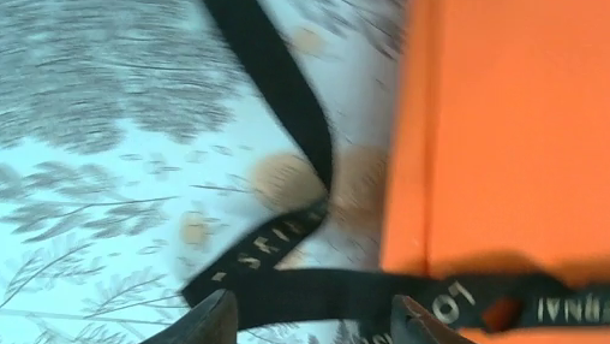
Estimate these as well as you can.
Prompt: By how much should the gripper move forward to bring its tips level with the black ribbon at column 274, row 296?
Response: Around 41mm

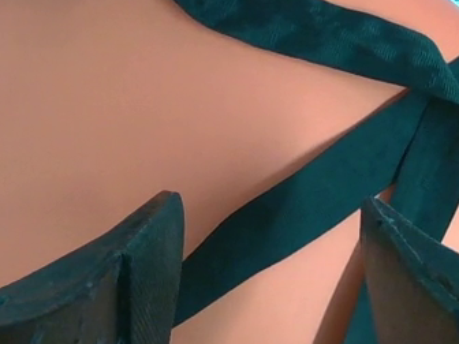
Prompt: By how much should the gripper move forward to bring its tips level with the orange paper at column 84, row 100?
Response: Around 40mm

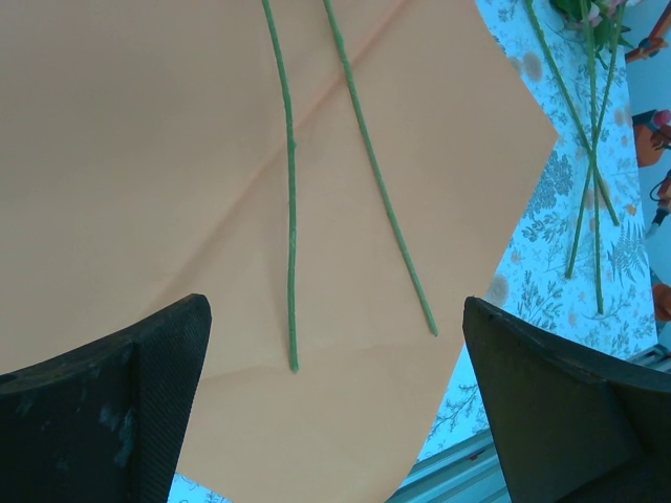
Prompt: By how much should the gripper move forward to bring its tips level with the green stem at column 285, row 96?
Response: Around 246mm

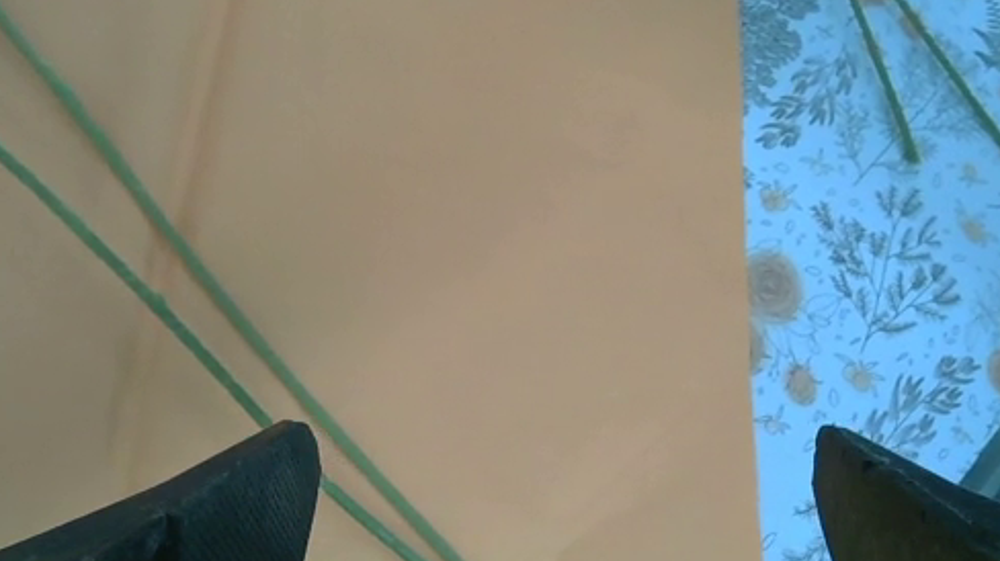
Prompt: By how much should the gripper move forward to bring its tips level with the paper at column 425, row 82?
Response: Around 274mm

